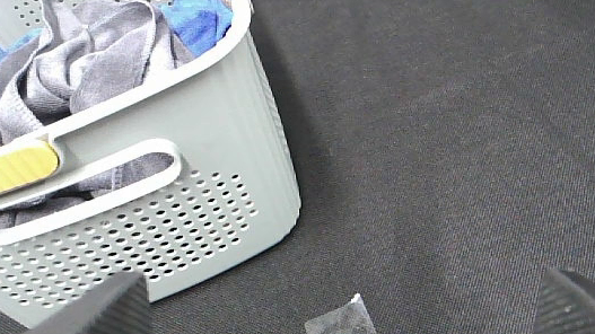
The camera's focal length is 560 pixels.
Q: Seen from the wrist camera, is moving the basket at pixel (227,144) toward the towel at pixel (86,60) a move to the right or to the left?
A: left
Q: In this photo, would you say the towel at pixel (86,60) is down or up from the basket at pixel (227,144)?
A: up
